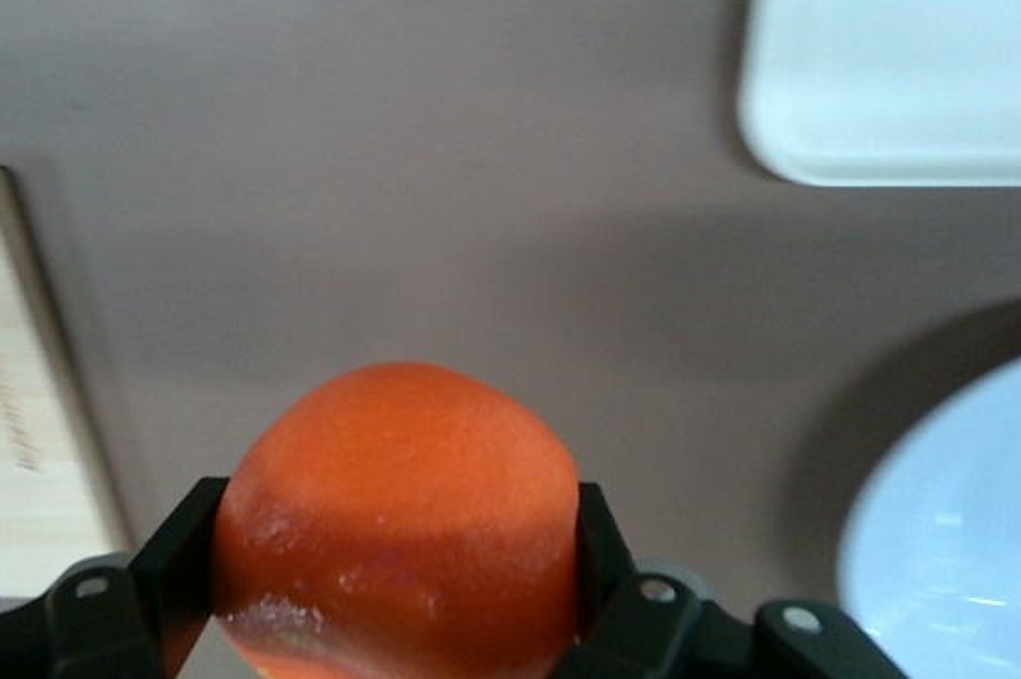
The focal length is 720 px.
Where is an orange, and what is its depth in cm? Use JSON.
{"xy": [394, 558], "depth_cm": 11.5}
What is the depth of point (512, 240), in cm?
30.1
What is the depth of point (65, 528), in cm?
37.1
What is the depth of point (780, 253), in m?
0.292
